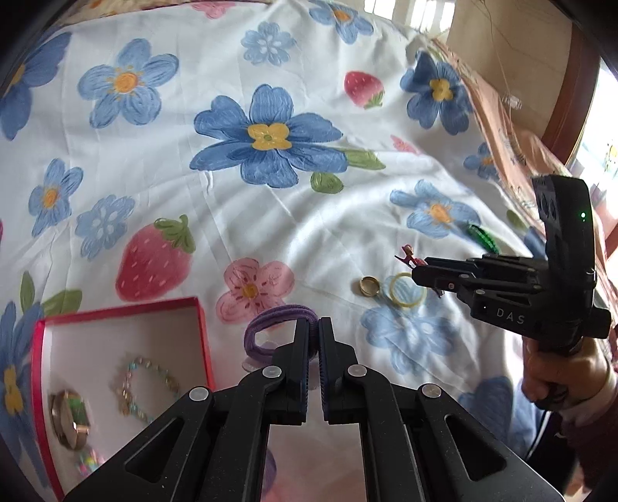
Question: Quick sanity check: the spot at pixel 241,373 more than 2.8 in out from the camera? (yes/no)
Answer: Yes

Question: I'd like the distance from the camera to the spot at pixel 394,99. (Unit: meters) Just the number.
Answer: 0.487

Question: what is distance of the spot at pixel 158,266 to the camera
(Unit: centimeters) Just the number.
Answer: 22.8

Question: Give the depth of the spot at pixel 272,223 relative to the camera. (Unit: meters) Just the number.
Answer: 0.271

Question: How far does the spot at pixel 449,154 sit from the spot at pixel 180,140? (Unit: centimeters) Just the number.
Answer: 64.8

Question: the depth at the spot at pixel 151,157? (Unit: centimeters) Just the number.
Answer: 30.2

